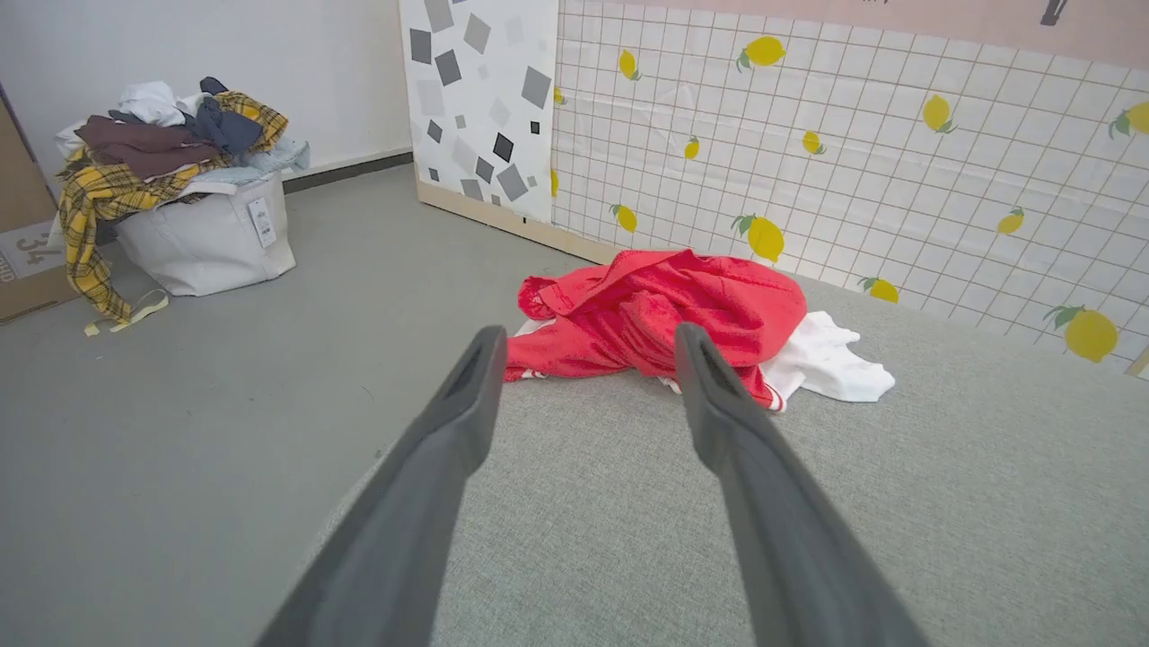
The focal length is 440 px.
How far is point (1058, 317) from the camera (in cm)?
75.6
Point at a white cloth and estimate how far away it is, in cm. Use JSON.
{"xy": [145, 97], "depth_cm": 85.0}
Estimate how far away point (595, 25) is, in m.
0.966
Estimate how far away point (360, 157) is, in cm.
175.8
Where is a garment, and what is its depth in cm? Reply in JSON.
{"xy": [149, 146], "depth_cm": 80.9}
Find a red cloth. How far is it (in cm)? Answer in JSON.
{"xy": [616, 306], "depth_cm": 32.2}
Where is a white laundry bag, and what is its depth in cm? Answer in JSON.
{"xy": [193, 243], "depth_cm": 95.4}
